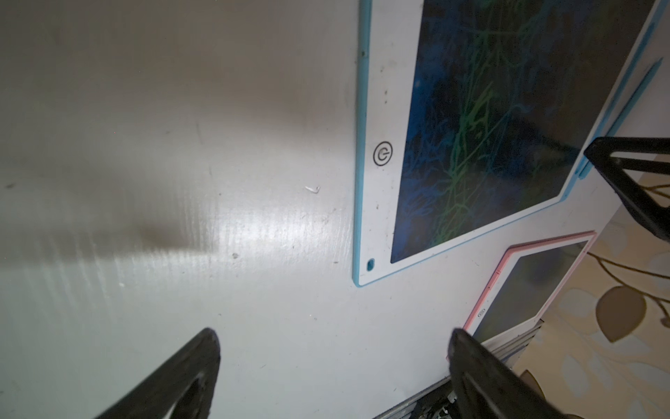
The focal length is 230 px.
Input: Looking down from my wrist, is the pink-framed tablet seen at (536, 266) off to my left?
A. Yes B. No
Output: B.
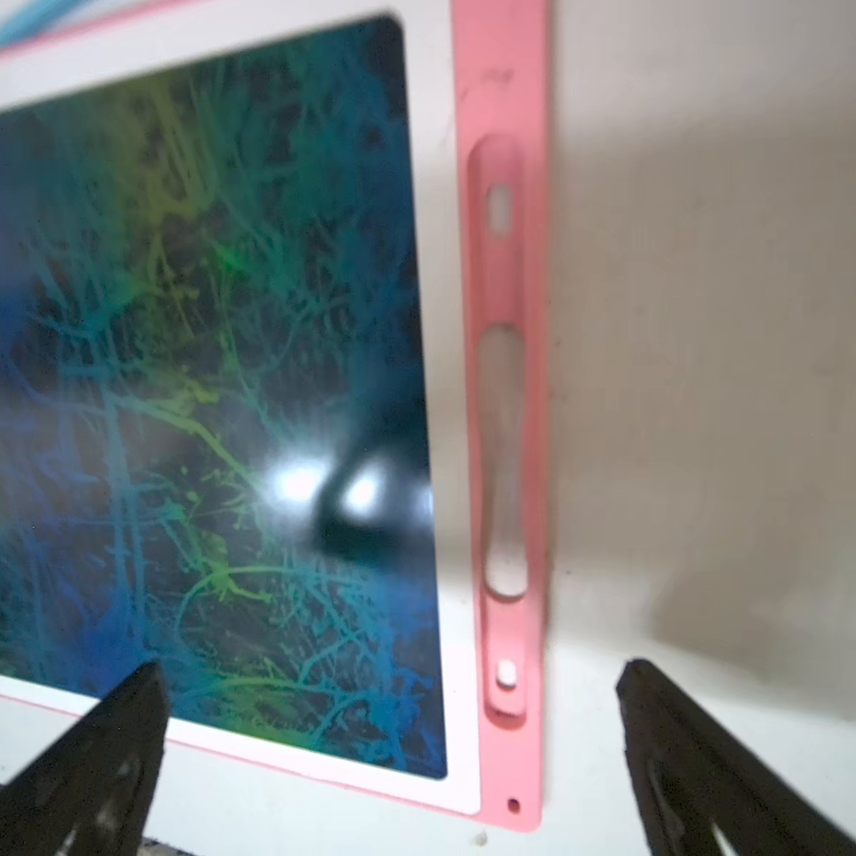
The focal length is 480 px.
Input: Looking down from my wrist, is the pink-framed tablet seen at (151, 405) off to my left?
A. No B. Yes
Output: B.
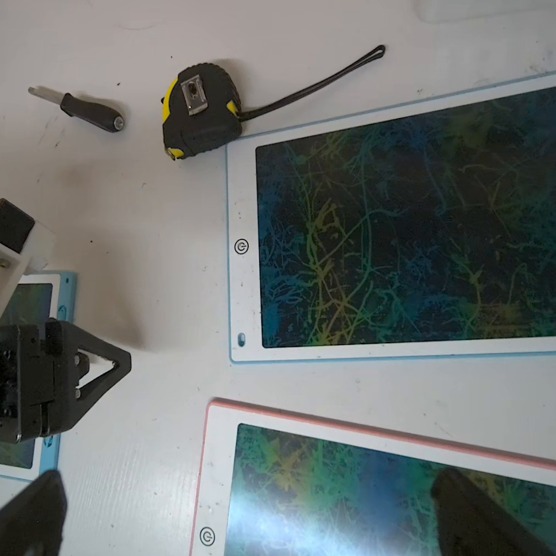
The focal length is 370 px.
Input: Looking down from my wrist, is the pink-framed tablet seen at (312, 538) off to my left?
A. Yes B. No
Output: B.
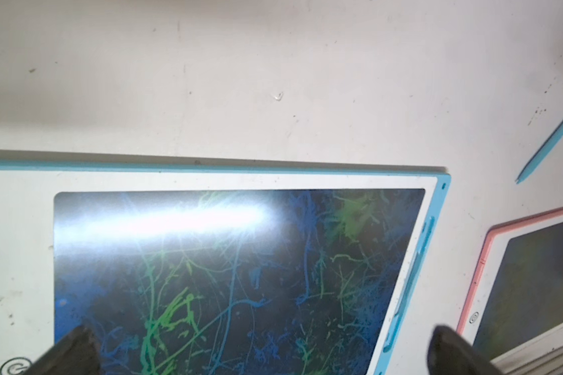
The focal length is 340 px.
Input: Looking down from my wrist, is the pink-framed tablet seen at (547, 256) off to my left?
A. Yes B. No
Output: B.
